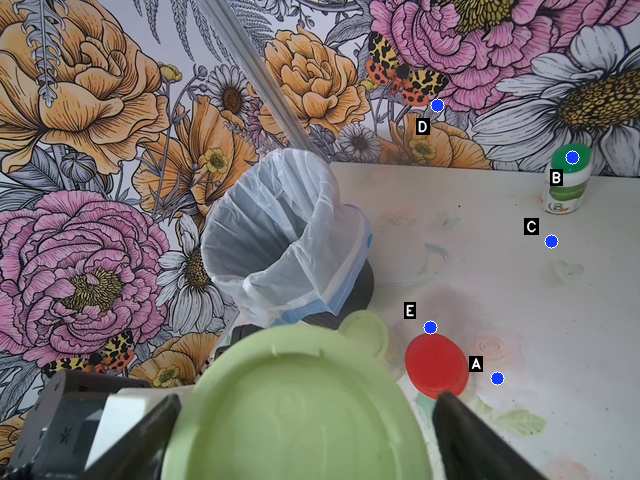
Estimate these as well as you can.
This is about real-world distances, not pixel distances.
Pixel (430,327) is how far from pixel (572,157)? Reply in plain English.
A string stretched from pixel (572,157) to pixel (430,327) would measure 12.1 inches.
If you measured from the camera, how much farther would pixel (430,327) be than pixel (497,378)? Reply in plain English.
From the viewpoint, pixel (430,327) is farther than pixel (497,378) by approximately 3.0 inches.
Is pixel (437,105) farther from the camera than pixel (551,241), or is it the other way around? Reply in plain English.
Between pixel (551,241) and pixel (437,105), the one that lies farther from the camera is pixel (437,105).
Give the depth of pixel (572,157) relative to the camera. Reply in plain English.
The camera is separated from pixel (572,157) by 15.8 inches.
